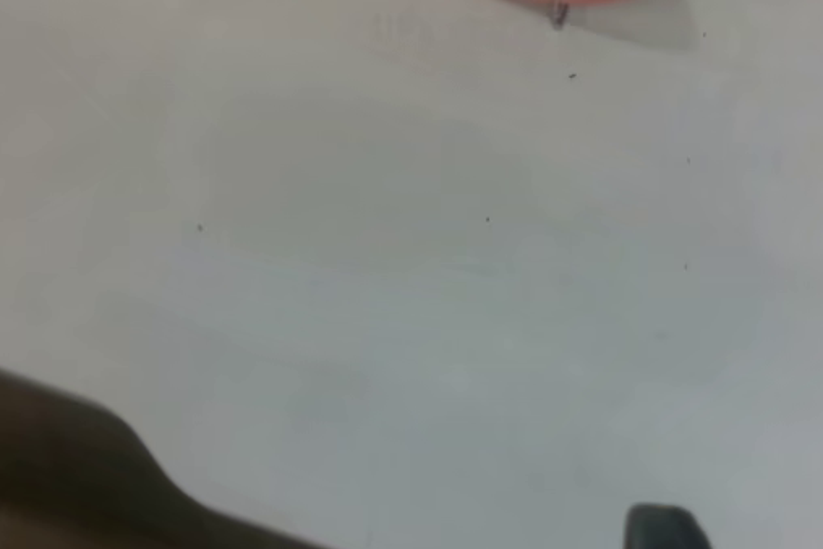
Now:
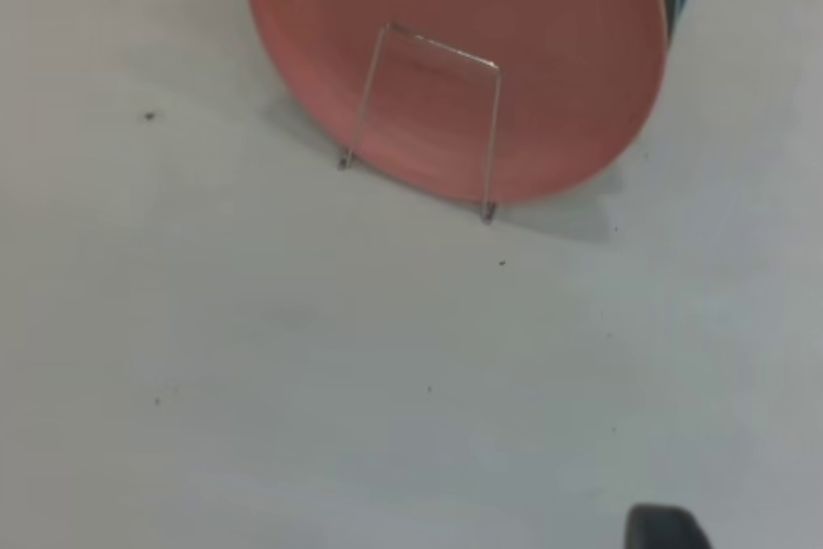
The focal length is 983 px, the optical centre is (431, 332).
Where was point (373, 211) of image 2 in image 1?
[430, 13]
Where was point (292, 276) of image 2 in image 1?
[339, 89]
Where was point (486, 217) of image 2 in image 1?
[557, 21]
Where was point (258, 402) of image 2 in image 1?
[303, 230]
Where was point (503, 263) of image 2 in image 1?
[572, 75]
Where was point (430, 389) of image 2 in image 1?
[486, 219]
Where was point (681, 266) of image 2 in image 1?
[775, 80]
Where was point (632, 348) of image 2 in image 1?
[711, 176]
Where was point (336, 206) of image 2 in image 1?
[388, 7]
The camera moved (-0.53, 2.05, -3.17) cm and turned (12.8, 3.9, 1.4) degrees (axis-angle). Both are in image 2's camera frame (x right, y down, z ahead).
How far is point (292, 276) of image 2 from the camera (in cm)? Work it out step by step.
In image 1: (339, 89)
Lens distortion: small
Without the rotation = (339, 89) rotated by (-12.8, -3.9, -1.4) degrees = (271, 315)
Shift in y = 315 - 276 = 39 px
Pixels from centre = 315 - 332 = -17 px
Depth = (focal length · move down - pixels from centre · move ahead) / shift = (983 · 2.05 - (-17) · (-3.17)) / 39 = (2015.15 - 53.89) / 39 = 1961.26 / 39 = 50.3 cm
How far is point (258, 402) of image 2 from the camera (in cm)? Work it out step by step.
In image 1: (303, 230)
Lens distortion: small
Without the rotation = (303, 230) rotated by (-12.8, -3.9, -1.4) degrees = (234, 455)
Shift in y = 455 - 402 = 53 px
Pixels from centre = 455 - 332 = 123 px
Depth = (focal length · move down - pixels from centre · move ahead) / shift = (983 · 2.05 - 123 · (-3.17)) / 53 = (2015.15 - (-389.91)) / 53 = 2405.06 / 53 = 45.4 cm
